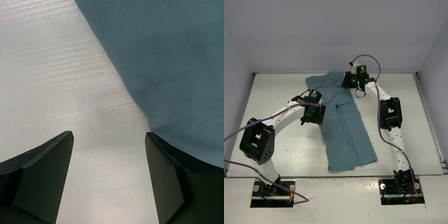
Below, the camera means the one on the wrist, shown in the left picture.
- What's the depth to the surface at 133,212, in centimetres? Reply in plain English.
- The range from the camera to the surface at 133,212 is 28.7 centimetres.
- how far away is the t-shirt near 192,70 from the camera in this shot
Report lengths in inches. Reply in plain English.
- The camera sees the t-shirt near 192,70 at a depth of 7.2 inches.
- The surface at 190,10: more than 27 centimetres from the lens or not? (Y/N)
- N
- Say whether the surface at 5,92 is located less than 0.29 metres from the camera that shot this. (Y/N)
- Y
